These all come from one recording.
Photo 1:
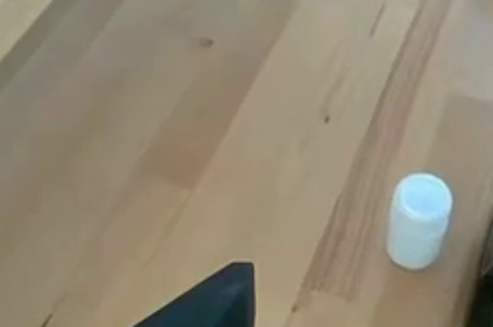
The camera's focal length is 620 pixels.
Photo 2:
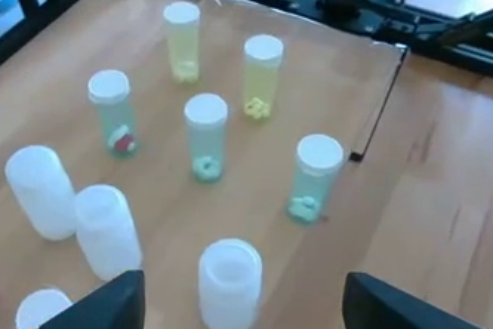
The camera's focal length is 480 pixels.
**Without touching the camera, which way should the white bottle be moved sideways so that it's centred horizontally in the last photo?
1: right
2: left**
1

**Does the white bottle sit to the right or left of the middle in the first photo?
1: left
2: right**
2

